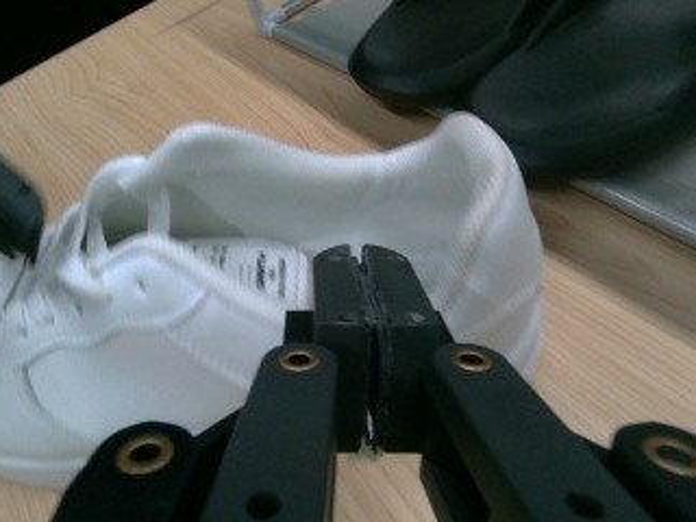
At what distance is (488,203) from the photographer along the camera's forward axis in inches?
5.08

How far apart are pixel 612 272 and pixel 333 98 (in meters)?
0.20

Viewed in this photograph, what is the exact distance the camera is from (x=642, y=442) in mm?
58

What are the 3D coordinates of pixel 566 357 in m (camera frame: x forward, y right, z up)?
(0.191, 0.086, -0.038)

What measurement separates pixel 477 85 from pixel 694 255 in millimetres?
124

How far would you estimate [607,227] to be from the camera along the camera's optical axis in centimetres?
22.4

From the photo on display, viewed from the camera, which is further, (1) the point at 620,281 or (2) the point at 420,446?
(1) the point at 620,281

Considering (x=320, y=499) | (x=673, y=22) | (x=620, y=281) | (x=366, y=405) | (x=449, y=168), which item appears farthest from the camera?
(x=673, y=22)

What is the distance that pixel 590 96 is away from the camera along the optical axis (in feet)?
0.73

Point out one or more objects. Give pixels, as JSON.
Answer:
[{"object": "sneaker", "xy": [185, 327]}]

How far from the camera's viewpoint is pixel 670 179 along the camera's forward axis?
0.747ft

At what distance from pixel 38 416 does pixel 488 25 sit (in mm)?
294

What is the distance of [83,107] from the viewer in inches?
14.71

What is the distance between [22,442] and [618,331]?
0.770ft

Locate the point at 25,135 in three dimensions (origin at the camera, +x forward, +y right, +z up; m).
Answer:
(0.364, -0.261, 0.101)

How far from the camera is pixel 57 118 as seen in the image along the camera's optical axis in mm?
372

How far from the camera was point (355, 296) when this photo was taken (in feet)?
0.29

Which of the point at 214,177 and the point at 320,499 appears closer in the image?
the point at 320,499
